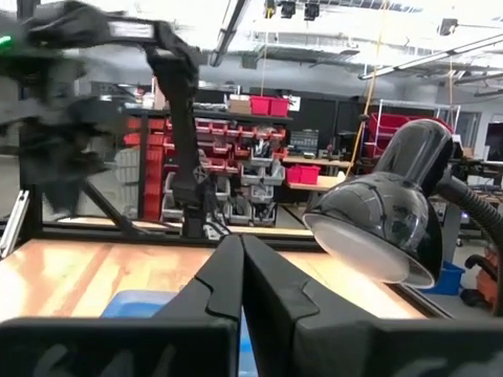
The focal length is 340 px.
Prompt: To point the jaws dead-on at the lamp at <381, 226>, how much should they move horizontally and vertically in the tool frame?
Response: Right by 13.5 cm, down by 7.3 cm.

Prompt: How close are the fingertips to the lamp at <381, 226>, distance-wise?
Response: About 22.1 cm.

